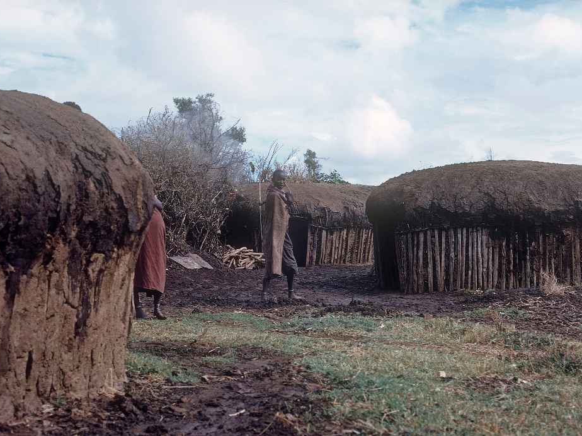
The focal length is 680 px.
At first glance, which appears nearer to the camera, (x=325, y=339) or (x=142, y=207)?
(x=142, y=207)

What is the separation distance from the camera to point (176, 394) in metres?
3.98

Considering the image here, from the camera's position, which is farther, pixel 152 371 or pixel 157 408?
pixel 152 371

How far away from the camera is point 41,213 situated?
10.7 ft

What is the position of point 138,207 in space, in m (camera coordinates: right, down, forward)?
(-0.86, -0.06, 3.84)

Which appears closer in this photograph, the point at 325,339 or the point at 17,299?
the point at 17,299

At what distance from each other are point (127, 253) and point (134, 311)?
11.5 ft

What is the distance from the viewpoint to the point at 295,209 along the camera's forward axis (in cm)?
1745

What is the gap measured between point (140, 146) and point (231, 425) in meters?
12.7

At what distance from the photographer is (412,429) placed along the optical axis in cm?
334

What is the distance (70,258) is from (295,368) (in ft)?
6.14

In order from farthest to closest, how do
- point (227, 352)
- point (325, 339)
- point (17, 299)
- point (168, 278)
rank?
point (168, 278) → point (325, 339) → point (227, 352) → point (17, 299)

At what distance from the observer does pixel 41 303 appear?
3.38 meters

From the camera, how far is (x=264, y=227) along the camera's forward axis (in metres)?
9.65

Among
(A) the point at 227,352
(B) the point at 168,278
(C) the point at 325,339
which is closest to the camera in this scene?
(A) the point at 227,352

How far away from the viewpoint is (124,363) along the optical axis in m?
3.97

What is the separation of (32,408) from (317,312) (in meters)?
5.16

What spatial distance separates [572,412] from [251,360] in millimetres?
2256

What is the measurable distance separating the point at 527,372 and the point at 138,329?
3.39 meters

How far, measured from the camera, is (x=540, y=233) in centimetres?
1087

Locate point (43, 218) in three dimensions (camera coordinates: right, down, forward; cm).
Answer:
(-120, 0, 326)

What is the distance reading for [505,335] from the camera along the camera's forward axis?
253 inches

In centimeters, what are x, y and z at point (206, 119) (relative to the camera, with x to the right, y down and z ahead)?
(-322, -376, 2574)
